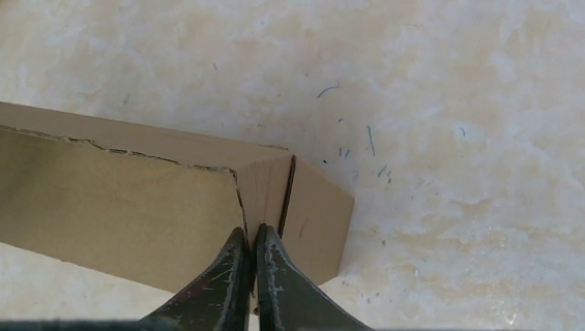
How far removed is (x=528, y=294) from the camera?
0.30m

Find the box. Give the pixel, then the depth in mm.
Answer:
[87, 203], 185 mm

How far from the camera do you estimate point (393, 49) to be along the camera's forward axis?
364 millimetres

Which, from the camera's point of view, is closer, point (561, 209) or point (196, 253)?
point (196, 253)

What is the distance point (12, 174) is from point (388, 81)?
0.27 meters

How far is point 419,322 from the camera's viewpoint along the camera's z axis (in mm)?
315

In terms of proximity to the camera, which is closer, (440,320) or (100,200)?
(100,200)

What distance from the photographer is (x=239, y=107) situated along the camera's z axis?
1.257 ft

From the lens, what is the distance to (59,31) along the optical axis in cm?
45.0

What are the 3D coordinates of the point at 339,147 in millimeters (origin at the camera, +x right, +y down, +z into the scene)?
(36, -14, 356)

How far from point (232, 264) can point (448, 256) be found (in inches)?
9.86

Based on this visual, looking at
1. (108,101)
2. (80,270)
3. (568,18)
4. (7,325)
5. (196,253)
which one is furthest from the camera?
(108,101)

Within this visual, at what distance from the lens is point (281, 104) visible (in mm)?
375

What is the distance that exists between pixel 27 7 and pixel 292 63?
0.31 metres

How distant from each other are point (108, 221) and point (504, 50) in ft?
1.00

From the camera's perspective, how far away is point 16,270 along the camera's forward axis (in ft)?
1.31

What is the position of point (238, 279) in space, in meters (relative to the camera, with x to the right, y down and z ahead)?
(-0.012, 0.025, 0.097)

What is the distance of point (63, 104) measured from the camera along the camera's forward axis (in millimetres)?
428
